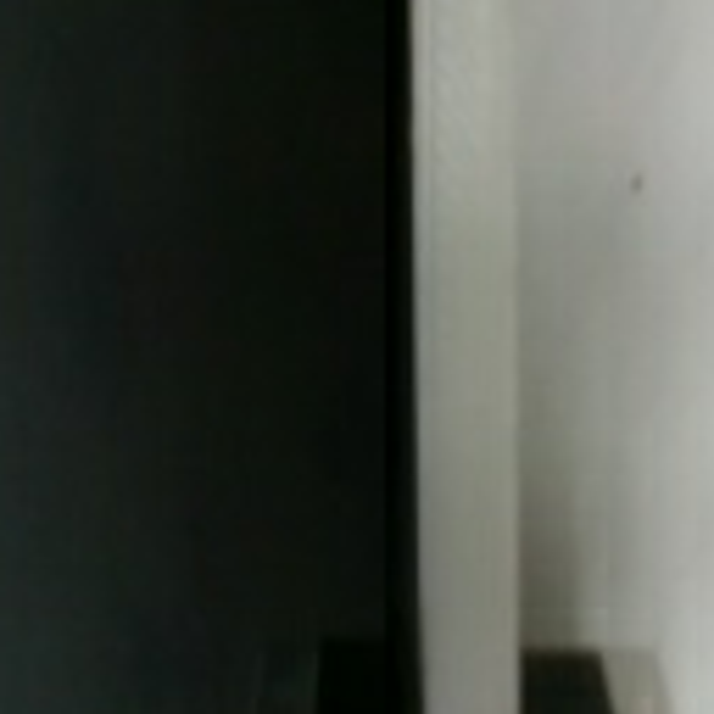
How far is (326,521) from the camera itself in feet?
0.336

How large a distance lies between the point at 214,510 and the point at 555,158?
0.152ft

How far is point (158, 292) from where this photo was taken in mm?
100

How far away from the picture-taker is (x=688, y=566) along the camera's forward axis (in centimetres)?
10.8

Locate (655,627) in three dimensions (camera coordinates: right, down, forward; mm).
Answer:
(37, 19, 109)

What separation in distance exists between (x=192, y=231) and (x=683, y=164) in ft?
0.189

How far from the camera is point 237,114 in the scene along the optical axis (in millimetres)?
97

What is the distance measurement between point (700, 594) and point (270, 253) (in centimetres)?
5.7

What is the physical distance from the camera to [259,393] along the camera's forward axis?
0.332ft

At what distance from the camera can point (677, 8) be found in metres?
0.100

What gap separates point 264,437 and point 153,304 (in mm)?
15

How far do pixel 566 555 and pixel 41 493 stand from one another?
63 mm

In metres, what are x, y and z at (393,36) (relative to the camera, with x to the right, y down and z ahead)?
(0.004, -0.020, 0.094)

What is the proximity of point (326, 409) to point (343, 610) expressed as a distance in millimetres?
14

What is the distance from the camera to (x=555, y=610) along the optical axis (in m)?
0.110

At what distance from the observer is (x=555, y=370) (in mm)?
107

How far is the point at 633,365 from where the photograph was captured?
10.6 cm

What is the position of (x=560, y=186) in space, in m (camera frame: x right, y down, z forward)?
(0.024, -0.011, 0.104)
